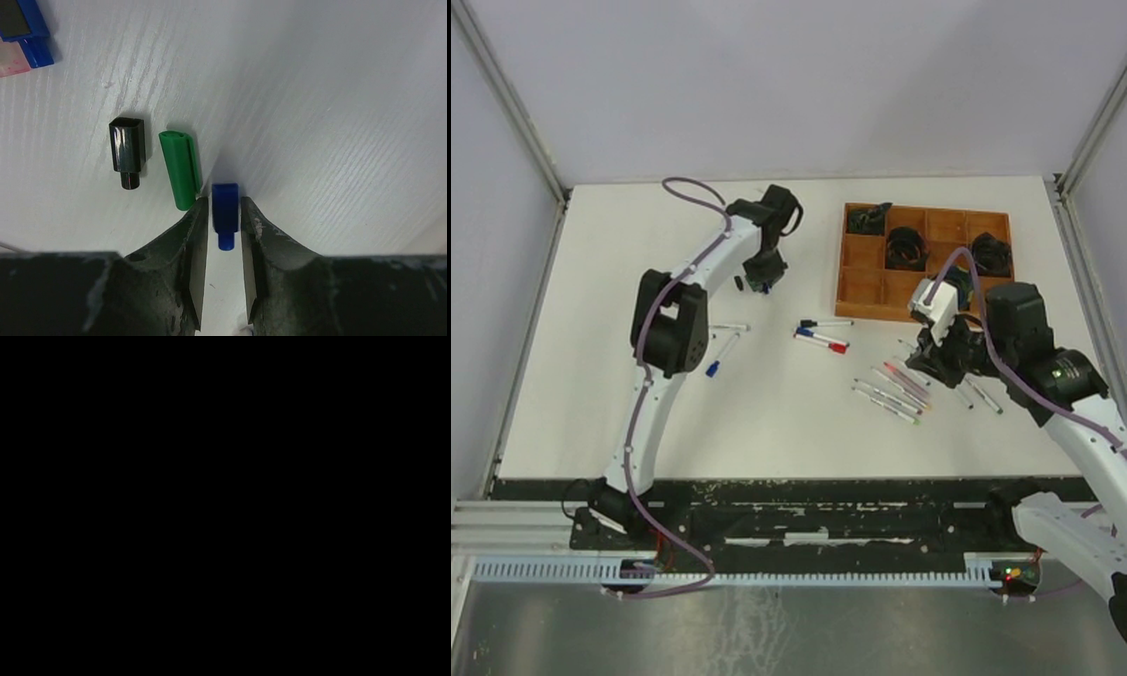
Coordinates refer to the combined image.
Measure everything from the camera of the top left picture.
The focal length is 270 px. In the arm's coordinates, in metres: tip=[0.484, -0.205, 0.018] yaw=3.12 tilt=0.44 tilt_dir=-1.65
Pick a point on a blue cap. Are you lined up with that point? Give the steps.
Blue cap: pixel (225, 219)
Going straight down, the gripper lands at: (223, 202)
Gap right in the image ~ 0.001 m
Gap up in the image ~ -0.004 m
Image right, in the arm's axes = (cos(yaw), sin(yaw)) = (cos(3.12), sin(3.12)) = (-1.000, 0.022)
Image up, in the arm's axes = (-sin(yaw), cos(yaw)) = (-0.022, -1.000)
Move = gap right * image right + gap up * image up = 0.001 * (-1.000, 0.022) + (-0.004) * (-0.022, -1.000) = (-0.001, 0.004) m
Target = tip + move = (0.484, -0.205) + (-0.001, 0.004) = (0.483, -0.201) m
Distance to move = sqrt((-0.001)**2 + 0.004**2) = 0.004 m
Lined up (within 0.02 m)? 0.004 < 0.02, so yes
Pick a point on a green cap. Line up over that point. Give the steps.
Green cap: pixel (180, 169)
Going straight down, the gripper lands at: (223, 202)
Gap right in the image ~ -0.020 m
Gap up in the image ~ 0.026 m
Image right, in the arm's axes = (cos(yaw), sin(yaw)) = (cos(3.12), sin(3.12)) = (-1.000, 0.022)
Image up, in the arm's axes = (-sin(yaw), cos(yaw)) = (-0.022, -1.000)
Move = gap right * image right + gap up * image up = -0.020 * (-1.000, 0.022) + 0.026 * (-0.022, -1.000) = (0.019, -0.026) m
Target = tip + move = (0.484, -0.205) + (0.019, -0.026) = (0.503, -0.231) m
Distance to move = sqrt(0.019**2 + (-0.026)**2) = 0.032 m
Lined up before moving (within 0.02 m)? 0.032 >= 0.02, so no
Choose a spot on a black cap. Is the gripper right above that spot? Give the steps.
Black cap: pixel (127, 150)
Going straight down, the gripper lands at: (223, 202)
Gap right in the image ~ -0.043 m
Gap up in the image ~ 0.036 m
Image right, in the arm's axes = (cos(yaw), sin(yaw)) = (cos(3.12), sin(3.12)) = (-1.000, 0.022)
Image up, in the arm's axes = (-sin(yaw), cos(yaw)) = (-0.022, -1.000)
Move = gap right * image right + gap up * image up = -0.043 * (-1.000, 0.022) + 0.036 * (-0.022, -1.000) = (0.042, -0.037) m
Target = tip + move = (0.484, -0.205) + (0.042, -0.037) = (0.526, -0.242) m
Distance to move = sqrt(0.042**2 + (-0.037)**2) = 0.056 m
Lined up (within 0.02 m)? 0.056 >= 0.02, so no
